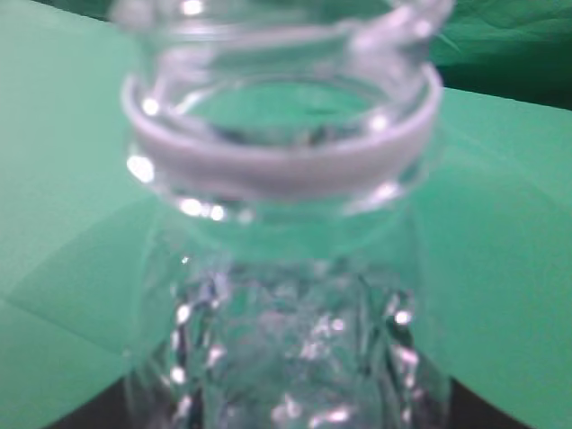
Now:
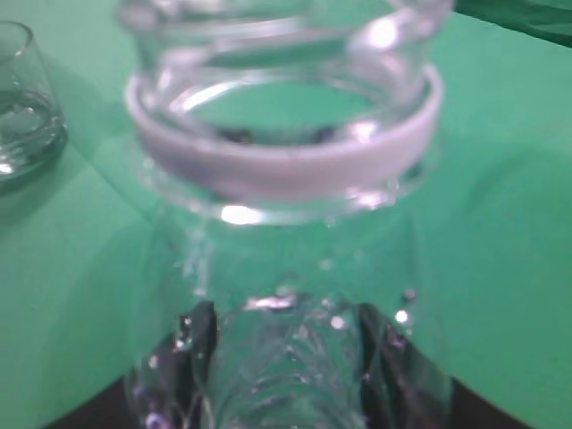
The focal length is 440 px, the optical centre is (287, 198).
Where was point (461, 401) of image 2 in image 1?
on the gripper
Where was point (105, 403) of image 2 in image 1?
on the gripper
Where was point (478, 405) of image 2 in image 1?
on the gripper
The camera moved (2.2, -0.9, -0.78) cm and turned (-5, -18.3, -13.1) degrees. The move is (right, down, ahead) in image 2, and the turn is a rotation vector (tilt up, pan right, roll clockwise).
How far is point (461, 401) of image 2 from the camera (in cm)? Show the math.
In image 1: it moves with the camera, so can't triangulate
Depth by eye ≈ 7.4 cm
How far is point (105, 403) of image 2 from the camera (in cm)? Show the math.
In image 1: it moves with the camera, so can't triangulate
Depth by eye ≈ 7.1 cm
